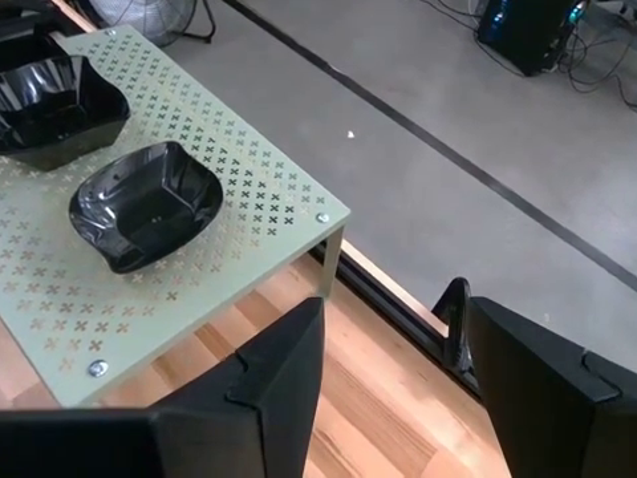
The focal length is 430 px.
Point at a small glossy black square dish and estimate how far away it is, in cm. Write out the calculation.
Location: (147, 201)
Opposite edges: (87, 242), (204, 167)
Size in pixels = √((204 - 87)² + (242 - 167)²) = 139 px
Physical size ≈ 8.7 cm
Depth = focal length × physical size / size in pixels = 430 × 8.7 / 139 = 26.9 cm
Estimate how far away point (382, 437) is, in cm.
36.9
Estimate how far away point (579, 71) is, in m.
2.698
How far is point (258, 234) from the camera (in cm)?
30.5
